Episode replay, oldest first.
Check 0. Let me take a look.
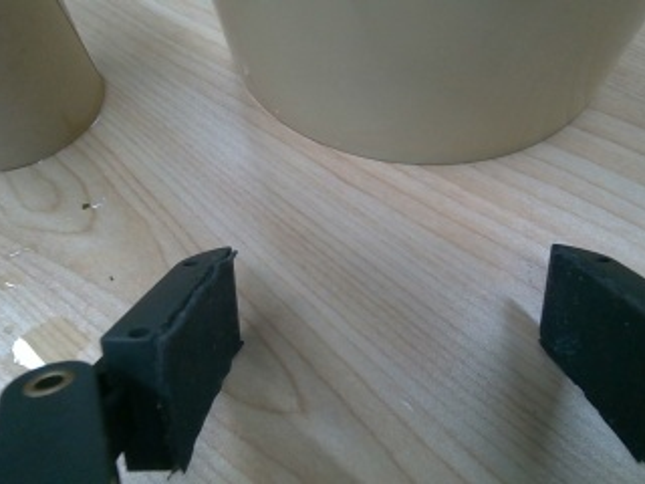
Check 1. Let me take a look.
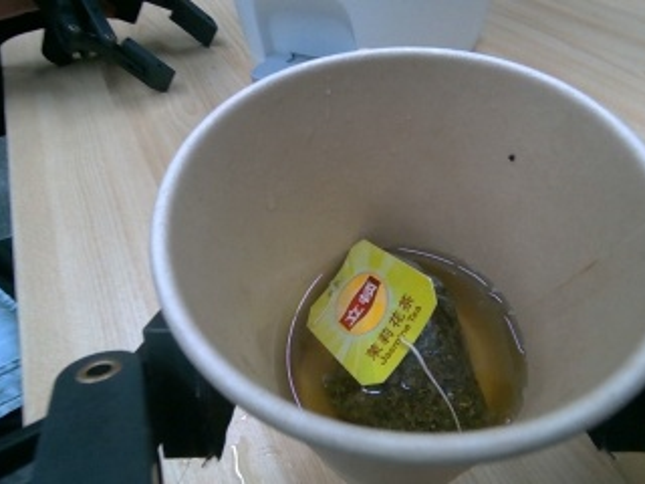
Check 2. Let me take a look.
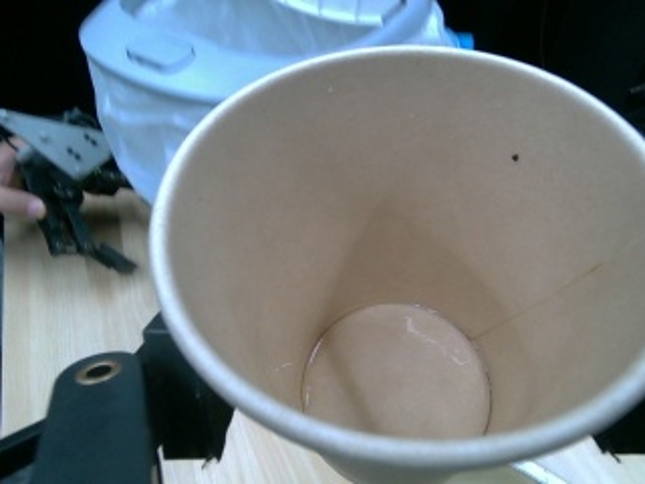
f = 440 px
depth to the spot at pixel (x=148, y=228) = 19.5 in.
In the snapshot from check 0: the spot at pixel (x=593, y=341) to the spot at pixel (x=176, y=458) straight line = 2.7 in.
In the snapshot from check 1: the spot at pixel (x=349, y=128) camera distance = 4.1 in.
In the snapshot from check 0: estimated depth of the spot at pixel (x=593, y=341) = 2.8 in.
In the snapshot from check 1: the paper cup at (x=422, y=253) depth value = 5.8 in.
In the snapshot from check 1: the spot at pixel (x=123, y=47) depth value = 13.1 in.
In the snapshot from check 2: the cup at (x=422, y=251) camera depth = 5.6 in.
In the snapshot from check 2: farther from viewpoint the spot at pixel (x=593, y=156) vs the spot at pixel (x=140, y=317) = The spot at pixel (x=140, y=317).
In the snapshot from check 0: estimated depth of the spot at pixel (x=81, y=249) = 4.8 in.
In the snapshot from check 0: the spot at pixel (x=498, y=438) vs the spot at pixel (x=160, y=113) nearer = The spot at pixel (x=498, y=438).
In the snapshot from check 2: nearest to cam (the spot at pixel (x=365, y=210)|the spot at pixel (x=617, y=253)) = The spot at pixel (x=617, y=253).
